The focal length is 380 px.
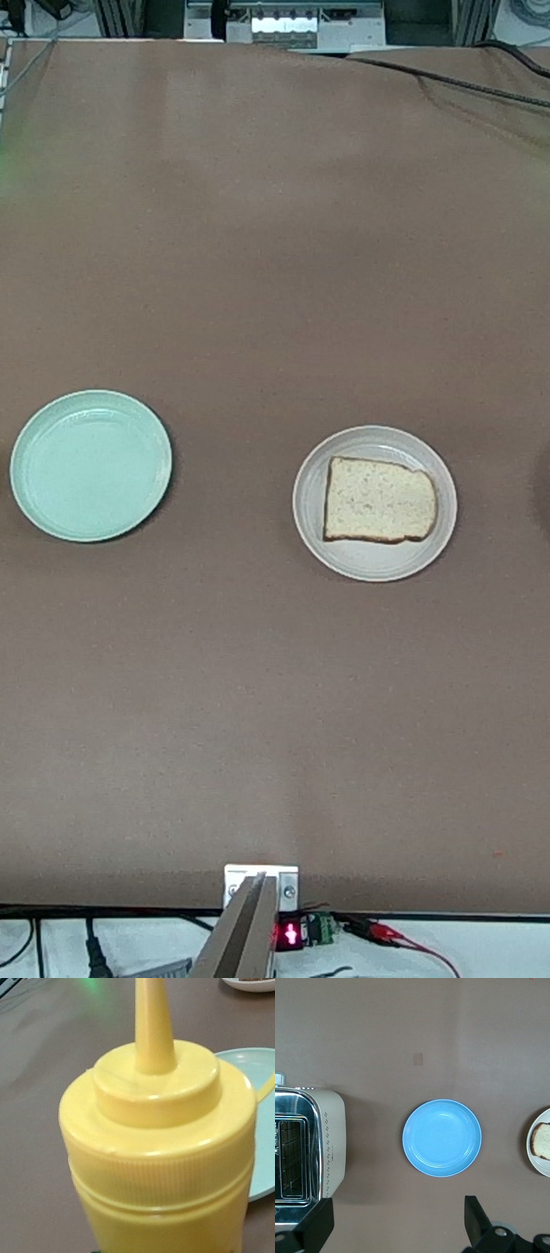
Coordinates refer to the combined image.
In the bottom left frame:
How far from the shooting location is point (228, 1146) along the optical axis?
91 millimetres

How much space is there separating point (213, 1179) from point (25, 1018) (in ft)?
2.646

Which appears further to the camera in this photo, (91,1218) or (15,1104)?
(15,1104)

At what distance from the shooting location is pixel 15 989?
1033 millimetres

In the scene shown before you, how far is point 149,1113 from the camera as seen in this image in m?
0.092

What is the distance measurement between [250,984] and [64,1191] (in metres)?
0.361

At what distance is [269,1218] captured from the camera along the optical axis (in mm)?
268

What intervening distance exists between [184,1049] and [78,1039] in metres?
0.559

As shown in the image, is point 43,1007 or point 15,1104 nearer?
point 15,1104

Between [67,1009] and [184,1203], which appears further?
[67,1009]

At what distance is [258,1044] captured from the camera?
0.439 metres

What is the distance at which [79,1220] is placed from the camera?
349mm

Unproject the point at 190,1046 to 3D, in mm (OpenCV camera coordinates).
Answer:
(16, -20, 113)

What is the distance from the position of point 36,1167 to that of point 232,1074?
35.9 centimetres

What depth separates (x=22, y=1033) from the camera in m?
0.774

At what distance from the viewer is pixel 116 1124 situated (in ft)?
0.316

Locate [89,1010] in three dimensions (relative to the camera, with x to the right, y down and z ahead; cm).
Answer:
(-8.5, -19.3, 73.1)
